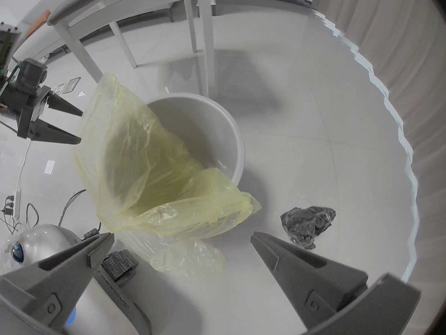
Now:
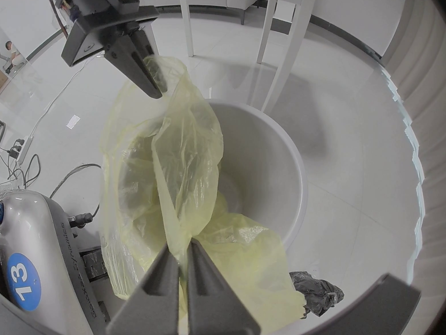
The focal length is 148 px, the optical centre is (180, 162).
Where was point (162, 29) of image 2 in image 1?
[103, 51]
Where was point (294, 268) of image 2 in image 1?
[285, 209]
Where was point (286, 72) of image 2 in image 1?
[210, 53]
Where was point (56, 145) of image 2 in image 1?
[45, 188]
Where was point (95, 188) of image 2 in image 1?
[93, 209]
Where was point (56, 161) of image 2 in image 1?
[50, 201]
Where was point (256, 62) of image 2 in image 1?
[193, 52]
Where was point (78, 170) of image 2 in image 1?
[72, 201]
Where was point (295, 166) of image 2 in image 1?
[226, 120]
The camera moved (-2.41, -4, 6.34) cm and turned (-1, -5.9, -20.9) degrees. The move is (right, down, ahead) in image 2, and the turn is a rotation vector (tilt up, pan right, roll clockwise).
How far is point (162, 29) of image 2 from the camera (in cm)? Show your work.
Match in image 1: (103, 51)
Lens distortion: too large to triangulate
Estimated depth ≈ 86.5 cm
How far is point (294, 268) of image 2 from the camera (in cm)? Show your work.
Match in image 1: (285, 209)
Lens distortion: too large to triangulate
Estimated depth ≈ 27.4 cm
